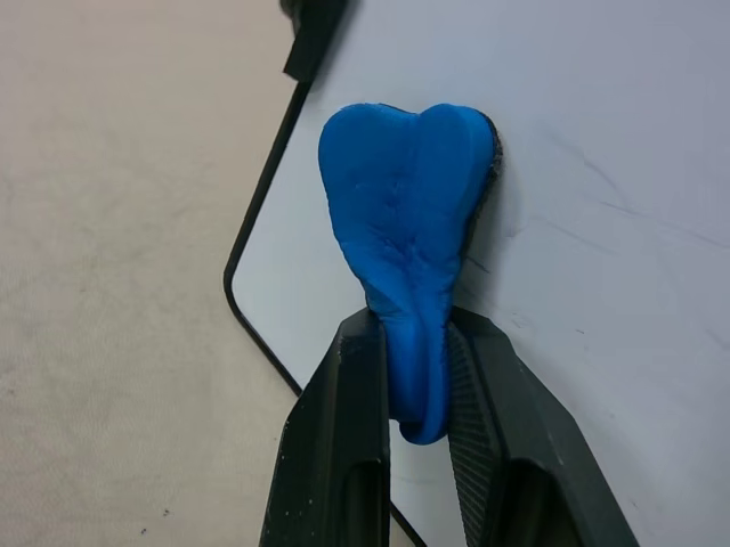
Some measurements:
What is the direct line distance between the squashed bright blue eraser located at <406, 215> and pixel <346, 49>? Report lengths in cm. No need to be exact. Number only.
5
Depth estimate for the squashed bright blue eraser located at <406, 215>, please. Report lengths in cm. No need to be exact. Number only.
9
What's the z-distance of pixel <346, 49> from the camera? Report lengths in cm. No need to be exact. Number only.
11
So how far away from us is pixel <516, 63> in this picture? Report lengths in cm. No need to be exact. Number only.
9
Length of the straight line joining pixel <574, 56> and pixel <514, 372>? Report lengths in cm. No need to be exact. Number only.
6
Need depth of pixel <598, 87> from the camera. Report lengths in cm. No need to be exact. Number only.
8
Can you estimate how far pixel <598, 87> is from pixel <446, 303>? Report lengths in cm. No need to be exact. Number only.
5
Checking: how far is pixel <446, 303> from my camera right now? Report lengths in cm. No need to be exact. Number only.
9
